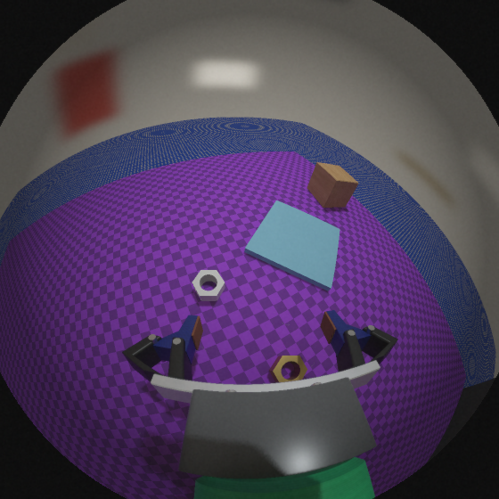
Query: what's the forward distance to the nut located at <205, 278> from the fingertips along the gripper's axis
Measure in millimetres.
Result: 60 mm.
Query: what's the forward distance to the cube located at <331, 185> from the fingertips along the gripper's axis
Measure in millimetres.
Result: 170 mm.
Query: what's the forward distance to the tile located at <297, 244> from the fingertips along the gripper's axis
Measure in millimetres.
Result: 107 mm.
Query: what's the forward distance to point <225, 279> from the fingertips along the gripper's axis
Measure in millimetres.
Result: 69 mm.
